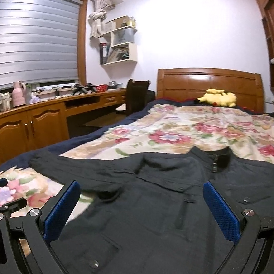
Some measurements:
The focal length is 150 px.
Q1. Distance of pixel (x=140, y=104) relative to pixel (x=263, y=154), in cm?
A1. roughly 144.2 centimeters

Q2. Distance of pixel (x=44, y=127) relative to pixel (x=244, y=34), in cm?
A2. roughly 261.4 centimeters

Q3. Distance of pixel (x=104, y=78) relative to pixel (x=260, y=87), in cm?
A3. roughly 238.5 centimeters

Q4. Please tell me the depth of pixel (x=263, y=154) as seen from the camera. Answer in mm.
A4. That's 384 millimeters.

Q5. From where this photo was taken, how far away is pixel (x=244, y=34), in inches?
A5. Roughly 48.1 inches.

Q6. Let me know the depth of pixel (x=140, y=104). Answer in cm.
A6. 169.5 centimeters or so.

